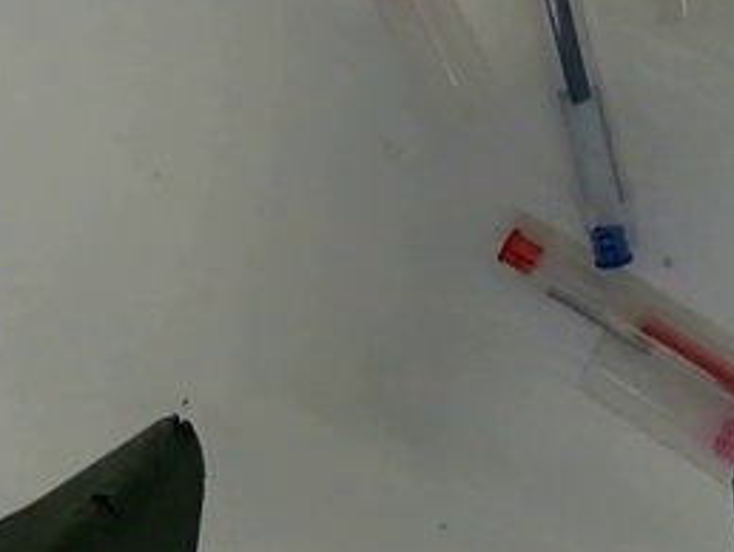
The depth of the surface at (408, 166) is 0.240 m.
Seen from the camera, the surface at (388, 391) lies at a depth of 0.258 m.
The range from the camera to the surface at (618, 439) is 0.240 m.
